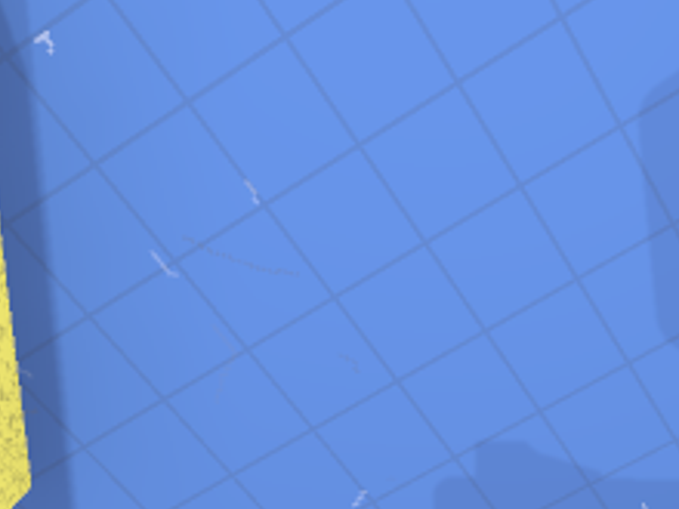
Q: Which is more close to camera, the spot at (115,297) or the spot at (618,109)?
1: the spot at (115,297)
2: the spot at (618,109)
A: 2
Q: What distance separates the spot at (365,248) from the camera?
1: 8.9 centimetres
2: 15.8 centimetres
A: 2
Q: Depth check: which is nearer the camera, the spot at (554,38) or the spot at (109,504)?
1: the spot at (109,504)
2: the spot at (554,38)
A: 2
